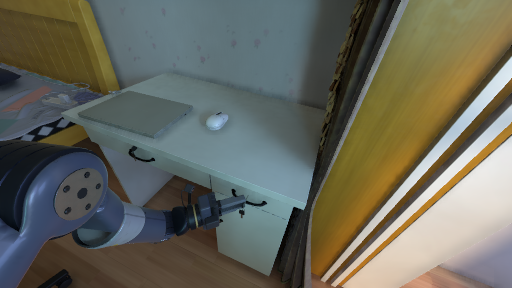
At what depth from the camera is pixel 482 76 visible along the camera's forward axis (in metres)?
0.366

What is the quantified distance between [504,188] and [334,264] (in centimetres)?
67.1

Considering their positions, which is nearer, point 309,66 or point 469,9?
point 469,9

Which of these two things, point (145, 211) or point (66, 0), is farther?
point (66, 0)

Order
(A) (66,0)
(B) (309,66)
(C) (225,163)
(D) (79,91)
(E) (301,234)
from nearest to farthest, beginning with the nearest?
(C) (225,163) → (E) (301,234) → (B) (309,66) → (A) (66,0) → (D) (79,91)

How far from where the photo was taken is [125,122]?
0.717 meters

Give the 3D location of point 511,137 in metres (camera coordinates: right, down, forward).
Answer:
(0.536, -0.014, 0.400)

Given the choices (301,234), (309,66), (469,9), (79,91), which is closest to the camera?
(469,9)

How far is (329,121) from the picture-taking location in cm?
58.8

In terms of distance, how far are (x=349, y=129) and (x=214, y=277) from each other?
3.308 feet

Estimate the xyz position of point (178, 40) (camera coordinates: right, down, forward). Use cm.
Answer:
(-43.1, -57.6, 106.0)

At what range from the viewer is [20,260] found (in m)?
0.164

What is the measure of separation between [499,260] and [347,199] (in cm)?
103.7

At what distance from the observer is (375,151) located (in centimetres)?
53.0

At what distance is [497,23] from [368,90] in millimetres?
207

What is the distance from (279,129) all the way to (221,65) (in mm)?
532

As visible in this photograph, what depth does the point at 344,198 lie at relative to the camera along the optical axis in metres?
0.667

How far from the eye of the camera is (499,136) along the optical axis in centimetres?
40.8

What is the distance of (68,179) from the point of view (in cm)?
19.2

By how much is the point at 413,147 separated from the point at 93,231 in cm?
69.2

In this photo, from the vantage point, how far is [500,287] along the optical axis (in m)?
1.055

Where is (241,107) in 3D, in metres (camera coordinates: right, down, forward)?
(-0.070, -0.176, 0.919)

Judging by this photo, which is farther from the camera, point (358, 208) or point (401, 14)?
point (358, 208)
